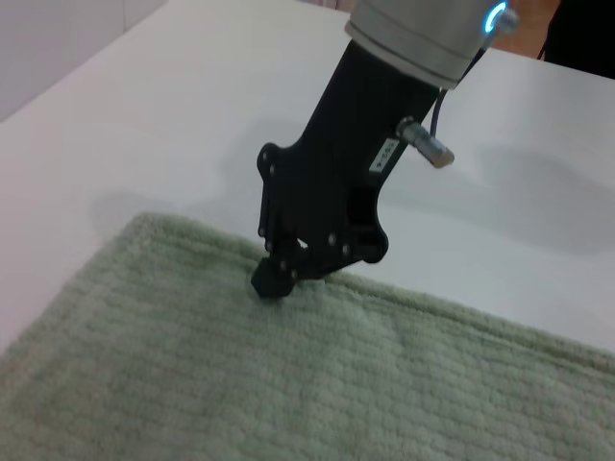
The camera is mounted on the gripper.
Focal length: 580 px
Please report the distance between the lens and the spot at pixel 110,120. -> Around 45.2 cm
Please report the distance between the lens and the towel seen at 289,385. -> Around 28.8 cm
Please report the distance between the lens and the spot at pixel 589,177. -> Around 47.6 cm
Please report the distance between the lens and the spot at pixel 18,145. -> Around 41.5 cm
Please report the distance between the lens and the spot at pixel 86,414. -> Around 26.6 cm
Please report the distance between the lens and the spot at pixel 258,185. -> Around 41.5 cm
